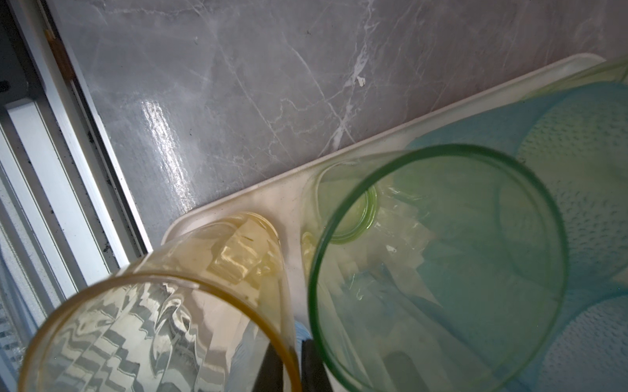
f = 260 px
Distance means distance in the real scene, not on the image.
[request] How far do you reckon the spot at 437,6 is from the spot at 535,196? A rough figure will do.
[reply] ~19 centimeters.
[request] I'd like the distance from the camera to the spot at 437,6. A rough figure will do.
[reply] ~21 centimeters.
[request] What is the distance between the spot at 92,223 and the spot at 301,205, measured point to point? A rough figure will do.
[reply] ~17 centimeters.
[request] Please report the distance between the lens and the spot at 301,205. A rough figure will do.
[reply] ~21 centimeters.
[request] What's the camera's distance to the spot at 522,344? A rough figure will do.
[reply] ~9 centimeters.
